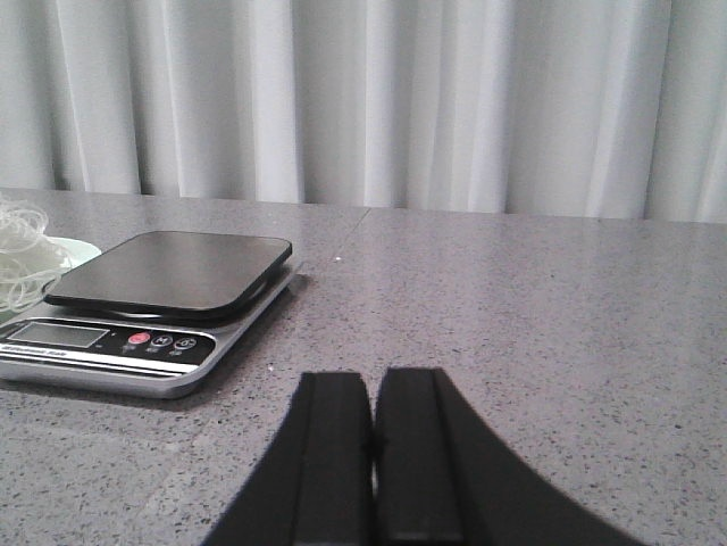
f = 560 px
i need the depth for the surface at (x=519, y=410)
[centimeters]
30.9 centimeters

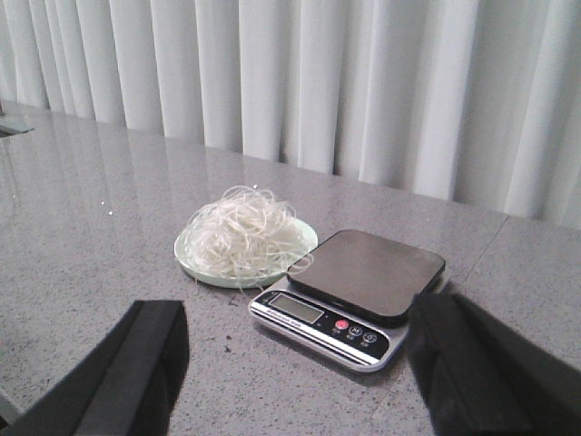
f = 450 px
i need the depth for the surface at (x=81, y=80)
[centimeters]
128.6 centimeters

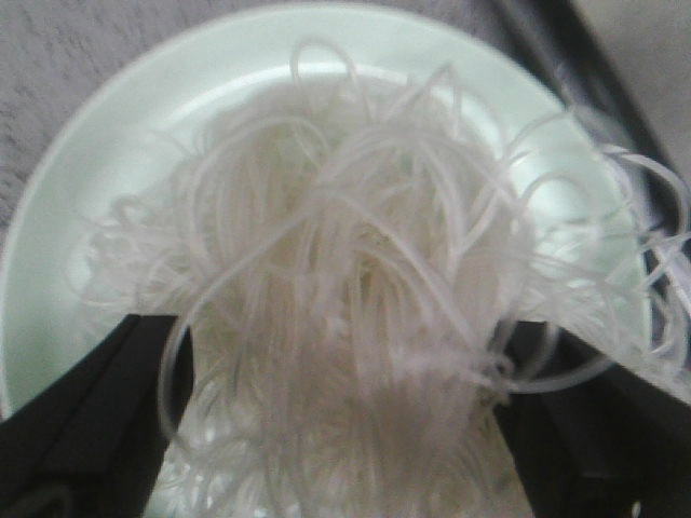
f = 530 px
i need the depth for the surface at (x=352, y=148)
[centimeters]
13.2 centimeters

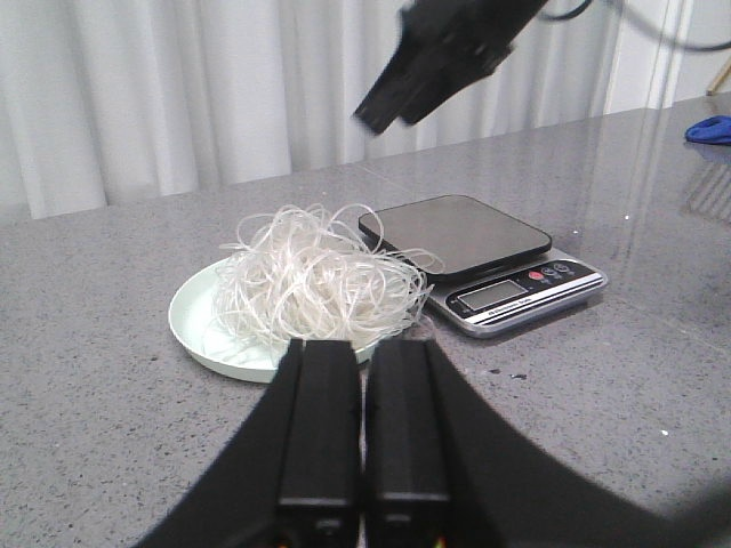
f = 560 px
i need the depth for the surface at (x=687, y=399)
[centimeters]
35.9 centimeters

